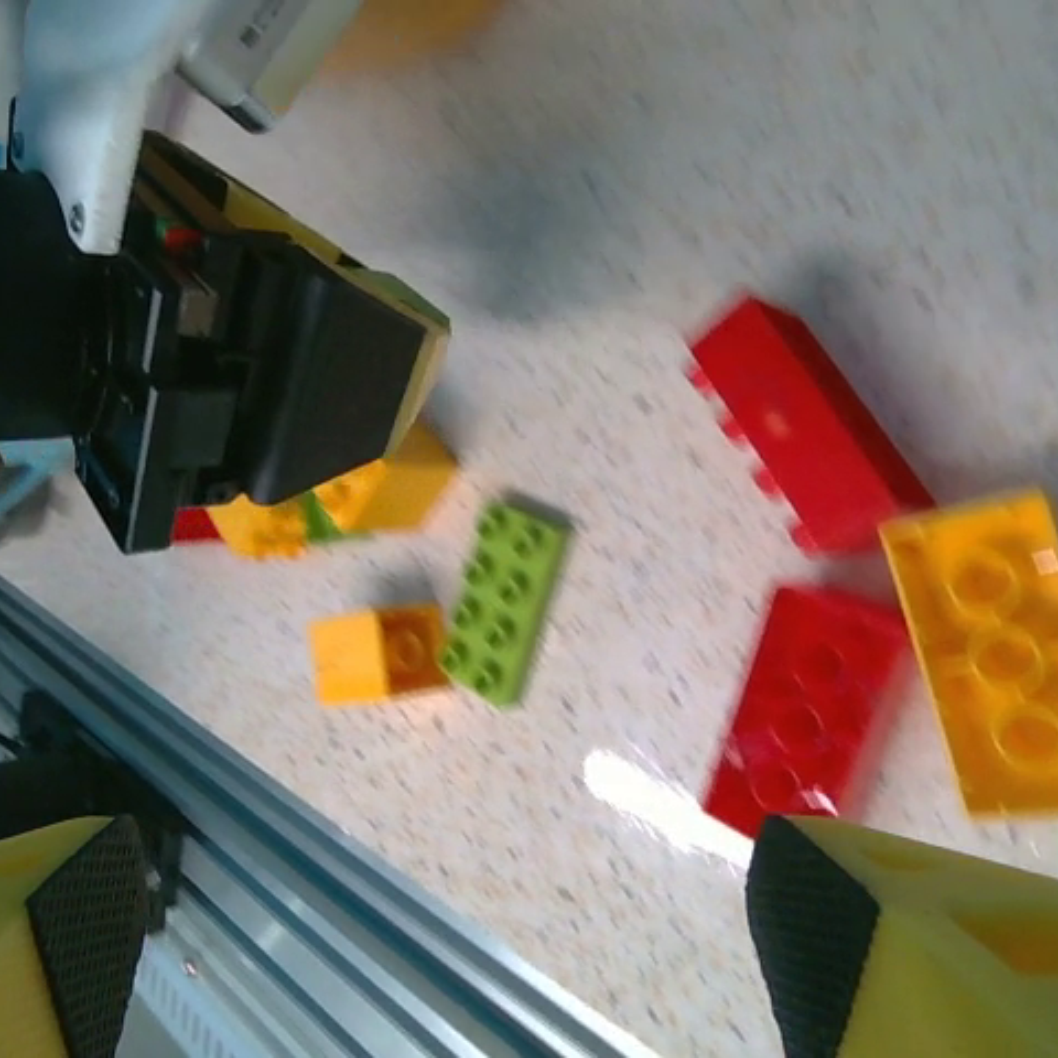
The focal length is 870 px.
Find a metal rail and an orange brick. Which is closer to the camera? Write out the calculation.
Metal rail: at (278, 882), depth: about 39.0 cm
Orange brick: at (380, 653), depth: about 29.3 cm
Compare the depths: 29.3 < 39.0
Closer: orange brick
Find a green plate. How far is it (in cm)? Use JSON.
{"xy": [505, 600], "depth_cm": 27.8}
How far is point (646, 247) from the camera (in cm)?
25.6
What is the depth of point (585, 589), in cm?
27.2
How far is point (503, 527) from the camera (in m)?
0.280
